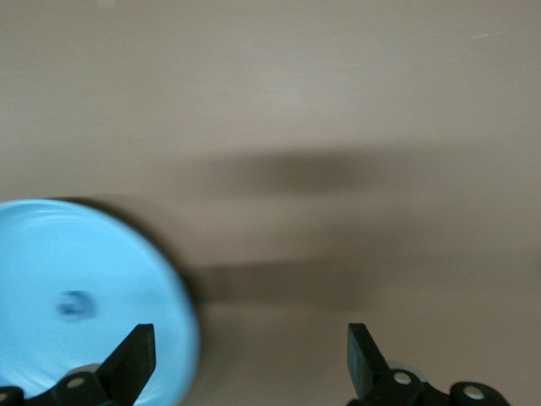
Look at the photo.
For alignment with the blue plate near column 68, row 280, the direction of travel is left.
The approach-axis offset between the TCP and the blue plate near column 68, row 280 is 8.8 centimeters.
